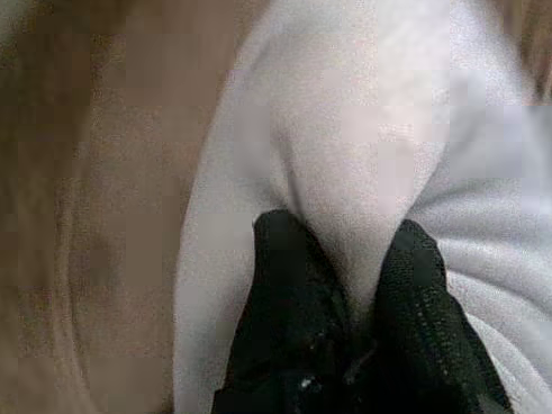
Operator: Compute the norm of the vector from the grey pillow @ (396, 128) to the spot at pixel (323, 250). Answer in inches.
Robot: Close to 1.1 inches.
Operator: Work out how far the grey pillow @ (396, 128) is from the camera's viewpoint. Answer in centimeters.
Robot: Around 8.1 centimeters.
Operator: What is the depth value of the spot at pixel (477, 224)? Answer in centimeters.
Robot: About 10.2 centimeters.
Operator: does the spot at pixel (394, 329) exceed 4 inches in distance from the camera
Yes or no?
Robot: no
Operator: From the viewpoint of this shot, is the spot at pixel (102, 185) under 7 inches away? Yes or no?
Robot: no
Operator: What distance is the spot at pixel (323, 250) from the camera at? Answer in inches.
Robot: Its depth is about 2.8 inches.
